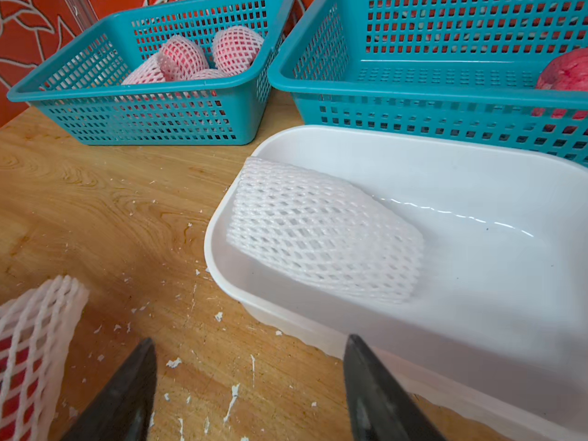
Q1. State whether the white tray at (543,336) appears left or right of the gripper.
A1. right

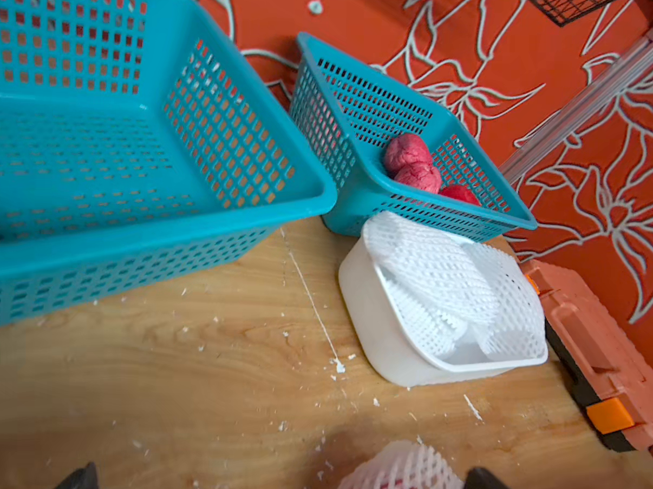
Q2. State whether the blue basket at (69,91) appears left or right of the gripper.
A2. left

